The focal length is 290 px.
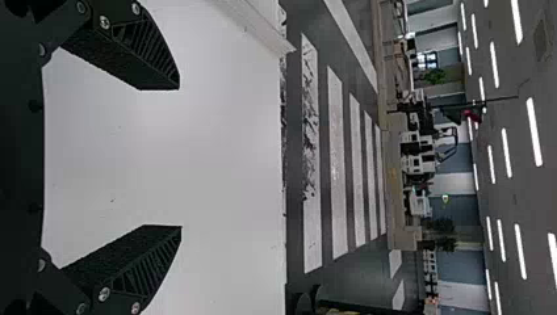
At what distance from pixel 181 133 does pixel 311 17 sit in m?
3.104

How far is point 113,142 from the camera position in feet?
1.057

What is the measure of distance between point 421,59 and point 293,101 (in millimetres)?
14672

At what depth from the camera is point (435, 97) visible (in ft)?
46.771

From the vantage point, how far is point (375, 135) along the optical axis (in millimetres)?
5742

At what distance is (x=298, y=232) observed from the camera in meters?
2.393

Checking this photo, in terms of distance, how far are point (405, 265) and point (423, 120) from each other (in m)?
4.664

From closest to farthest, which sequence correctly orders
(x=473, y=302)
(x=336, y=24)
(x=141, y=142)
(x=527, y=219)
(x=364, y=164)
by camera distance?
(x=141, y=142), (x=336, y=24), (x=364, y=164), (x=527, y=219), (x=473, y=302)

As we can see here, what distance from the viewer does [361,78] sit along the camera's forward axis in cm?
509.5

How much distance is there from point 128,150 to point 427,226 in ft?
50.440

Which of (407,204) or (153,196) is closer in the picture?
(153,196)

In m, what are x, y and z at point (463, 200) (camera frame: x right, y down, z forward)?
(8.422, 2.057, 13.252)

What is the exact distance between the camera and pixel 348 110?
411.4cm

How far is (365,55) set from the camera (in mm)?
5582

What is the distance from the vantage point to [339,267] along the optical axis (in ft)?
10.546

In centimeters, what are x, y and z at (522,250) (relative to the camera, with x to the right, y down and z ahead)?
(560.9, 220.3, 663.5)

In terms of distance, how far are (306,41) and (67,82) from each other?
2884mm

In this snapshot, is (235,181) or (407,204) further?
(407,204)

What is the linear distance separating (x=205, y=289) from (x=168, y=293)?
0.068 m

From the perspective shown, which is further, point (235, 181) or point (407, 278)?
point (407, 278)

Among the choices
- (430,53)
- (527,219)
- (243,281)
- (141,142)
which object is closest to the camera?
(141,142)

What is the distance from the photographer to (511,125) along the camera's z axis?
21.386 ft

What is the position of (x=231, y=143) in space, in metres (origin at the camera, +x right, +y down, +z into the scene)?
(-0.090, -0.022, 0.506)
